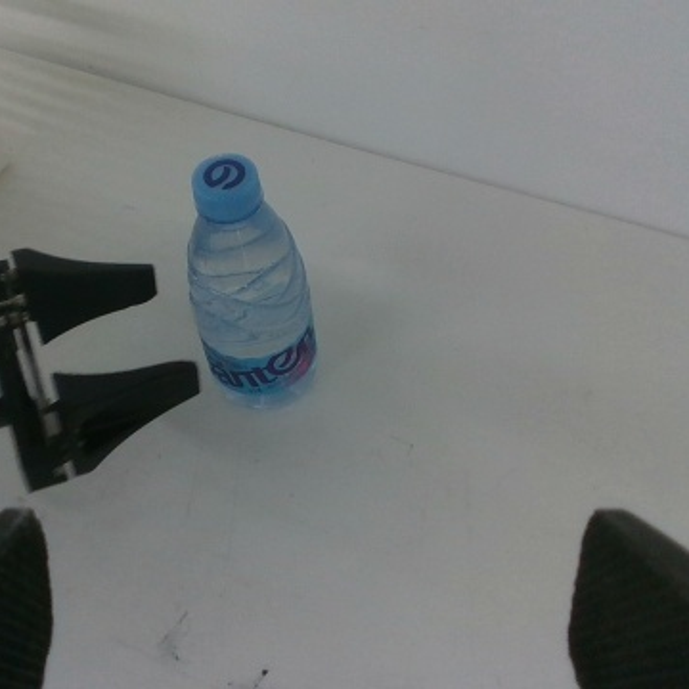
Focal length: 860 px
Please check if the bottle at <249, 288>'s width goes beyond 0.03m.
Yes
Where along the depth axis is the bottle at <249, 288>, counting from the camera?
43.3cm
